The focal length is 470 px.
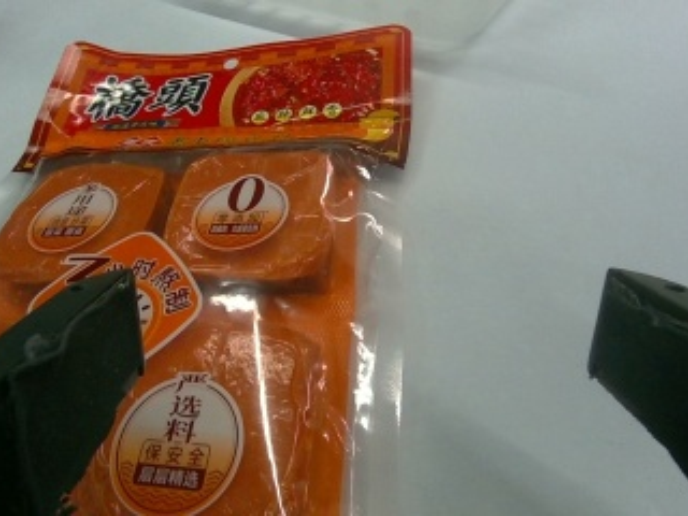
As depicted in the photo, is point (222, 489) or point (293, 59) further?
point (293, 59)

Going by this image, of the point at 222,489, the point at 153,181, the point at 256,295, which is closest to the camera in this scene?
the point at 222,489

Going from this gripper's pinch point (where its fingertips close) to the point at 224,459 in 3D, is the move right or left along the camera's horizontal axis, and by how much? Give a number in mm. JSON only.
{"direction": "left", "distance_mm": 34}

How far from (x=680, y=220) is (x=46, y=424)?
0.690 feet

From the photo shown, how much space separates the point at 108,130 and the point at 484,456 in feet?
0.682

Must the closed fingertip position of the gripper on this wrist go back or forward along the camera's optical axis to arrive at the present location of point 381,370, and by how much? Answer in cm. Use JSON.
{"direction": "forward", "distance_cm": 4.3}

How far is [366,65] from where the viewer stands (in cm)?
21.7

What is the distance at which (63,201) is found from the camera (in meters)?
0.171

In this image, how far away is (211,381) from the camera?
0.126m

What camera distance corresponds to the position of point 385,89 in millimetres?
208

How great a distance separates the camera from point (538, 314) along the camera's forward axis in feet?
0.548

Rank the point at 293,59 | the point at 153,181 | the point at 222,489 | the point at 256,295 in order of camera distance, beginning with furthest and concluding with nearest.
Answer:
the point at 293,59, the point at 153,181, the point at 256,295, the point at 222,489

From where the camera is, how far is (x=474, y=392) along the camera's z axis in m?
0.154

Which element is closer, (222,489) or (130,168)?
(222,489)

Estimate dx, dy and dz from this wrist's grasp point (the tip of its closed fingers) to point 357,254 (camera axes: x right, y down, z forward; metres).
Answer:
(0.001, -0.008, 0.057)

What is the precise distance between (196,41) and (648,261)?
277mm

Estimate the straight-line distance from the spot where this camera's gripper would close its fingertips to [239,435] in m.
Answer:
0.050

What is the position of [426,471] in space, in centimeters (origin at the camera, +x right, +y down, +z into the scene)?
(2.5, 6.4, 14.1)

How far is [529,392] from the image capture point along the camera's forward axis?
153 mm

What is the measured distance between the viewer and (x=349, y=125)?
0.199 meters

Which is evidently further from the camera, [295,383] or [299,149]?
[299,149]

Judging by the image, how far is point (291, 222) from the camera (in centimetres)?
15.9

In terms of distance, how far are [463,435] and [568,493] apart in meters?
0.032

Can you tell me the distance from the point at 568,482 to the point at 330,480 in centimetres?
7.1

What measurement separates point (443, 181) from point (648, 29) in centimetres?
15.6

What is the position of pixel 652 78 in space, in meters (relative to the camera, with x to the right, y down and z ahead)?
(0.148, -0.087, 0.230)

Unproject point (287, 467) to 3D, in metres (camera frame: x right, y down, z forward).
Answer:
(-0.014, 0.052, 0.116)
